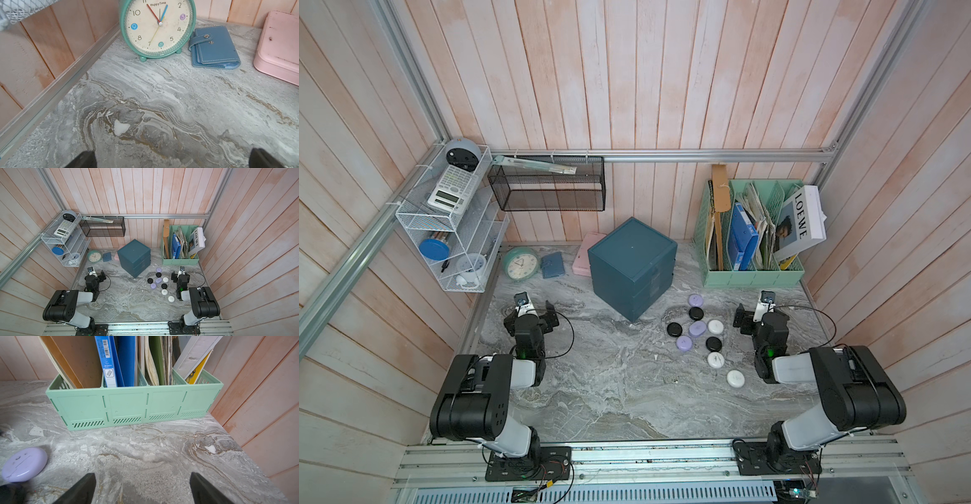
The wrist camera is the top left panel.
(1) Side offset from my fingertips to the blue wallet at (213, 47) (centimeters)? Round it. Count right as positive.
Solution: +7
(2) Would you need to slide right to line up with the pink oblong case at (286, 47)? (yes/no)
Solution: yes
(3) Horizontal and vertical move so the jaws point at the mint-green clock at (157, 16) (centimeters)? Round it. Count right and down as positive.
Solution: [-2, -3]
(4) In the direction the fingers point, how far is the blue wallet at (213, 47) ahead of the jaws (centimeters)? Round it.
Solution: 22
(5) Would moving the gripper 9 centimeters in its pointing direction leave it still before the mint-green clock at (157, 16)? (yes/no)
Solution: yes
